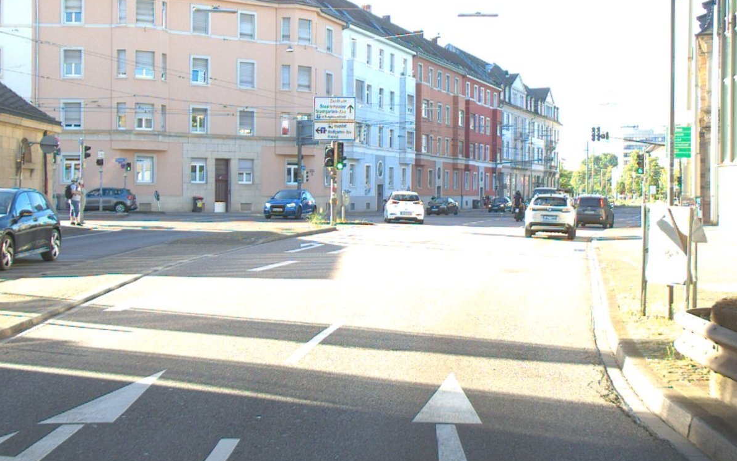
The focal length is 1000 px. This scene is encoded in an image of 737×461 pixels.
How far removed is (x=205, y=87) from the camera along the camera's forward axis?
7097 cm

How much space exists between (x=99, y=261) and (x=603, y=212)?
104 feet

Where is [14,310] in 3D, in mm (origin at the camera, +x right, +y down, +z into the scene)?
(-4379, 938, 12555)

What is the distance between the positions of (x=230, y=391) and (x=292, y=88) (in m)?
67.7

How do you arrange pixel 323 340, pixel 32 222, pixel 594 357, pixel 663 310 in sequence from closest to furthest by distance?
pixel 594 357 → pixel 323 340 → pixel 663 310 → pixel 32 222

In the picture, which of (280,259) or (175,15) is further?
(175,15)

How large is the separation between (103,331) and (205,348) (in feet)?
5.92

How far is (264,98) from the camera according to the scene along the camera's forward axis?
242ft

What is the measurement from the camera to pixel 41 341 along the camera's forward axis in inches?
405

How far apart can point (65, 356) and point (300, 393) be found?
2.83 m

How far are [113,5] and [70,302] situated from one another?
57436 millimetres

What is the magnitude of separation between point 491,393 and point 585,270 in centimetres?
1303

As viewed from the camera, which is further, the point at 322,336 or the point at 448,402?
the point at 322,336

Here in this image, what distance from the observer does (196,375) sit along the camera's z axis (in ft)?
27.2

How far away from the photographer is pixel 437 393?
25.2 feet

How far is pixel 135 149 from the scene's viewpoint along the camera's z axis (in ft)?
224

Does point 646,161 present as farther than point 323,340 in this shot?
Yes

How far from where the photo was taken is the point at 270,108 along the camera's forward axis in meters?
74.1

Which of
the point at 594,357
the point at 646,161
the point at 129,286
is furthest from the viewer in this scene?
the point at 646,161

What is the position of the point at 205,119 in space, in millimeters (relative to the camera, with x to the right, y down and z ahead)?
(-11601, -7500, 71375)

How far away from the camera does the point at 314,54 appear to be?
75471mm

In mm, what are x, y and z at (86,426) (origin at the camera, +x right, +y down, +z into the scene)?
(-1832, 1210, 6600)

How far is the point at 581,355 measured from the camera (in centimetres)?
943
